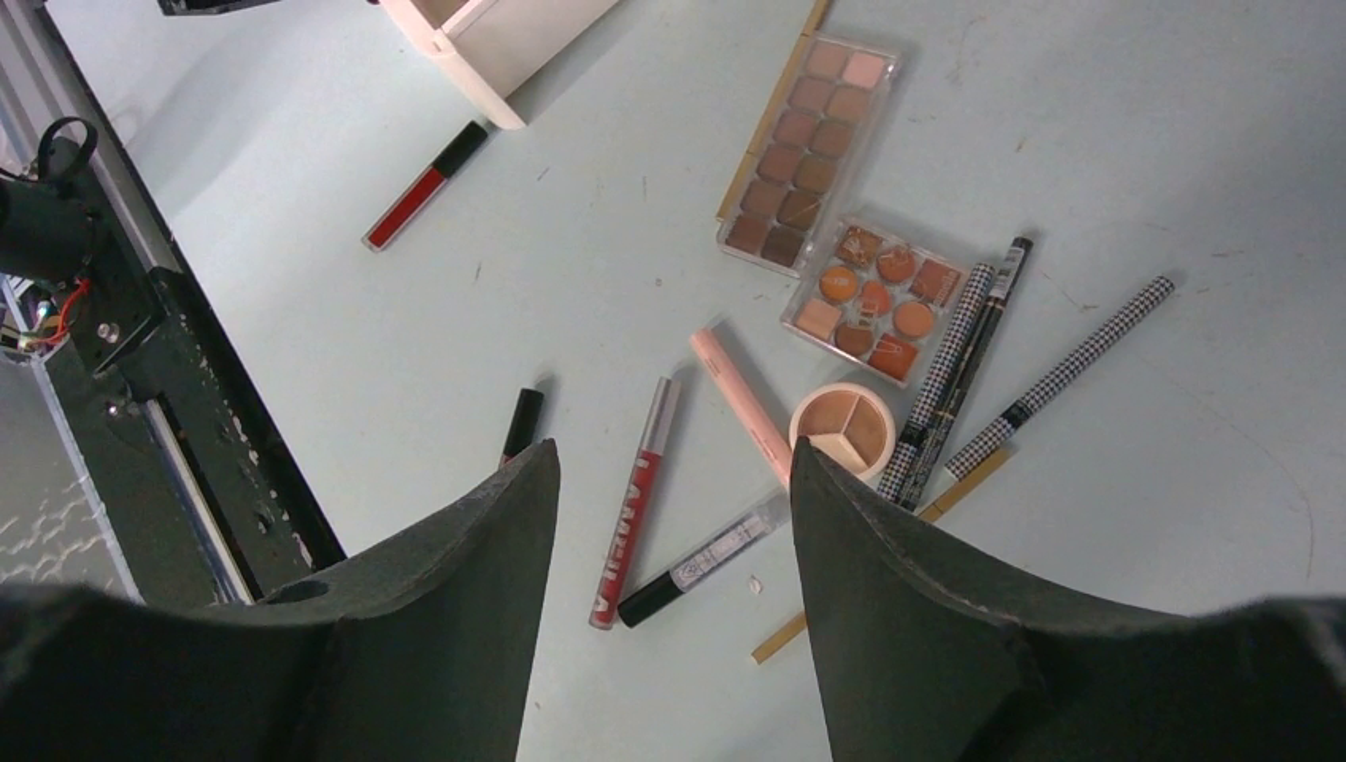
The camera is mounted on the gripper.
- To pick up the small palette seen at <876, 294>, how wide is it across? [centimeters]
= 7
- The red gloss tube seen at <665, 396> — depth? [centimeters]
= 36
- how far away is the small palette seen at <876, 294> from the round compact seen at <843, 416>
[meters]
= 0.06
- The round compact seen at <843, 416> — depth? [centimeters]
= 33
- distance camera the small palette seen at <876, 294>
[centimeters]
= 34
